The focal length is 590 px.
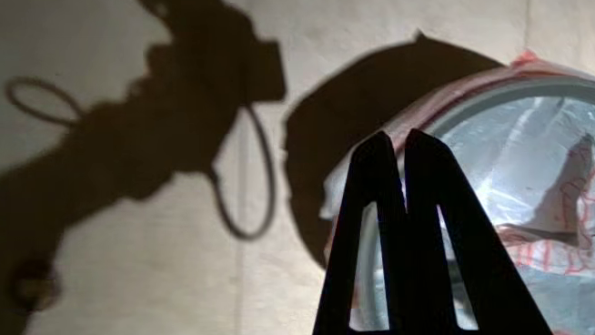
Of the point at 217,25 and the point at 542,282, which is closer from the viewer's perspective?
the point at 542,282

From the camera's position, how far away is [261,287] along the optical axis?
0.665 meters

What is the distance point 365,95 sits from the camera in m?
0.641

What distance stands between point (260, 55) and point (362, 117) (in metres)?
0.128

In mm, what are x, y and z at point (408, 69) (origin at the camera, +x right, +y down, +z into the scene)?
(121, -107, 638)

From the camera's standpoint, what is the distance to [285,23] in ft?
2.086

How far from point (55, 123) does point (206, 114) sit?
0.156 meters

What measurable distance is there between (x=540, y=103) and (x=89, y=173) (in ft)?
1.538

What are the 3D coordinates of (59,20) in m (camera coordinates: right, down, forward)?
(-0.245, -0.152, 0.631)

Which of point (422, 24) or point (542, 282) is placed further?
point (422, 24)

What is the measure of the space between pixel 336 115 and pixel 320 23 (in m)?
0.100

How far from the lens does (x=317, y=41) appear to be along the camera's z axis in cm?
63.7

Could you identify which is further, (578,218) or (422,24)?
(422,24)

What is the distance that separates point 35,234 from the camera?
0.655 meters

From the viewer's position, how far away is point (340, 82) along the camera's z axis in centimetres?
64.1

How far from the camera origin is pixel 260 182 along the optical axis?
0.651m

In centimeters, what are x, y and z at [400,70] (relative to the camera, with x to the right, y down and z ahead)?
(11.2, -10.6, 63.9)

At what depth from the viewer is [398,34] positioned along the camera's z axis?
63.6 centimetres

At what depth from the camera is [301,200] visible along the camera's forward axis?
25.73 inches

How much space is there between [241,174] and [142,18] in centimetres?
19.2

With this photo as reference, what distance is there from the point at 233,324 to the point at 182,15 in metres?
0.341
